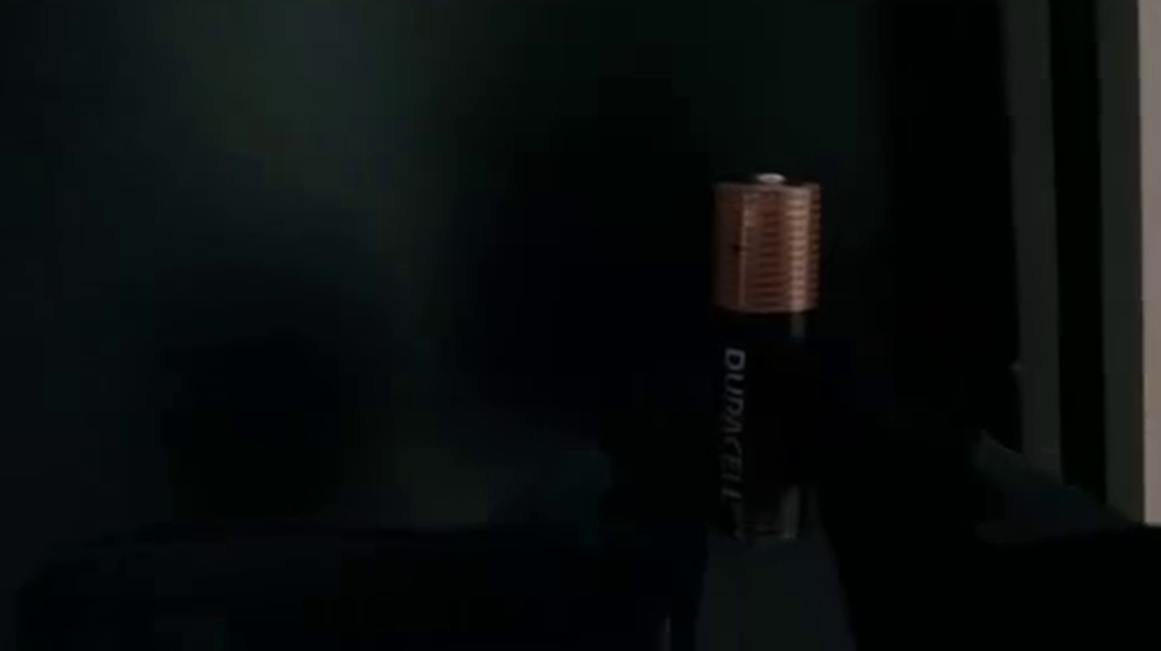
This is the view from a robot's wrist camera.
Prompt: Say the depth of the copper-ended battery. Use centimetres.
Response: 10

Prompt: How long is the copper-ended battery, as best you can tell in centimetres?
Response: 5

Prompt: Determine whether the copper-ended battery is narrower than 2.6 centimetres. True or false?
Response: true

